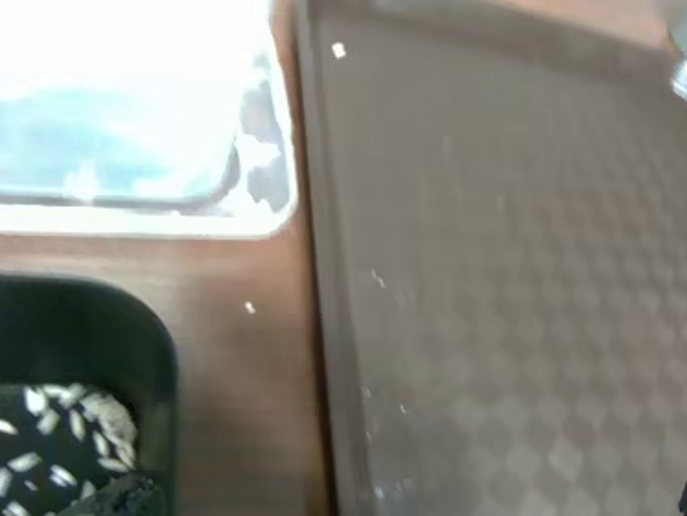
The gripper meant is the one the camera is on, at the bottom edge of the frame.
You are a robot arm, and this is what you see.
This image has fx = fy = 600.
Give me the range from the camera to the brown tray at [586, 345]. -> About 247 millimeters.
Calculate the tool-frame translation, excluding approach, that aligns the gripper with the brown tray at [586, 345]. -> Right by 69 millimeters / down by 56 millimeters.
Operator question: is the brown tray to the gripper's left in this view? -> No.
